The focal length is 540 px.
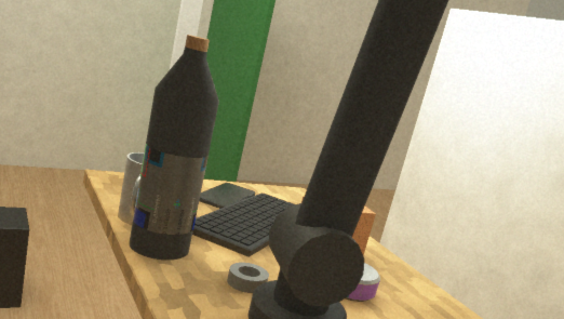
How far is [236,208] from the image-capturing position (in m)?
1.017

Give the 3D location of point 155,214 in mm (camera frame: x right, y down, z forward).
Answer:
(-176, 78, 760)

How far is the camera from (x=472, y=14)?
4.321 feet

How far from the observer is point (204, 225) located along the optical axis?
89.6 cm

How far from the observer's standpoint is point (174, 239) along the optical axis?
2.542 feet

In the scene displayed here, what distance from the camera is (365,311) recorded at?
2.488 feet

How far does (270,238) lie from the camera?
0.682 metres

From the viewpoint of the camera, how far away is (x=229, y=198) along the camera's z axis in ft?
3.588

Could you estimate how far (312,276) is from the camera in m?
0.606

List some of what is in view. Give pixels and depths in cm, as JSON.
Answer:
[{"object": "keyboard", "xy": [241, 224], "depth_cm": 94.0}, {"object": "bottle", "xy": [175, 156], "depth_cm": 74.1}, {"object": "phone", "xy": [225, 195], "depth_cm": 110.8}]

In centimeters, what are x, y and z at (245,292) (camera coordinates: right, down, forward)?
(-5.0, 18.3, 73.6)
